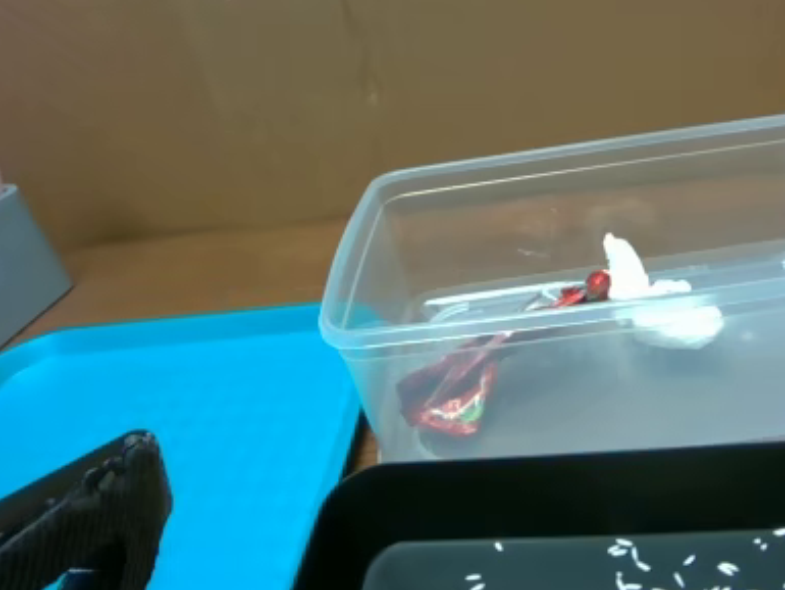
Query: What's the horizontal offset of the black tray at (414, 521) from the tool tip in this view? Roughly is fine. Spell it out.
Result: left: three centimetres
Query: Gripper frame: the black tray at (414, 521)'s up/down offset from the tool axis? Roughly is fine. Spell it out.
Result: down: seventeen centimetres
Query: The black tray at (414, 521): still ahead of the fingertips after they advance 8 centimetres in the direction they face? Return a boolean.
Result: true
